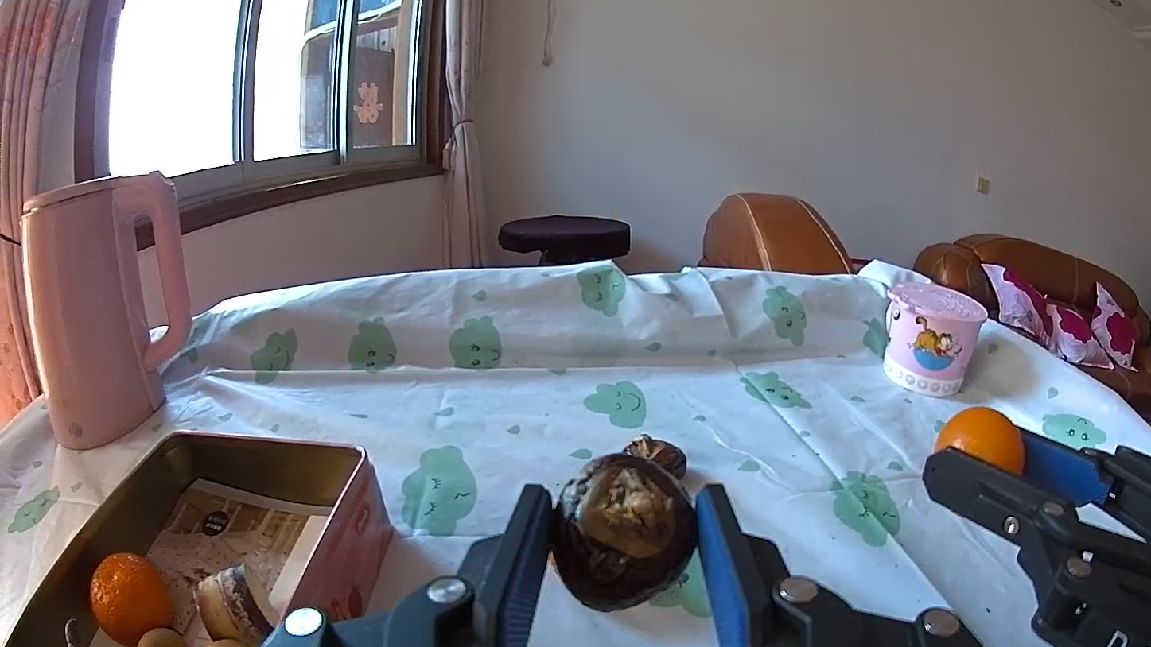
**A crop window is centered on the dark wrinkled fruit at pixel (x=625, y=525). To re-center it on the orange at pixel (x=978, y=432), which way should it slide, right or left?**
right

**In a top-bottom mirrored copy of this photo, which side shows the orange at pixel (x=978, y=432), left or right?**
right

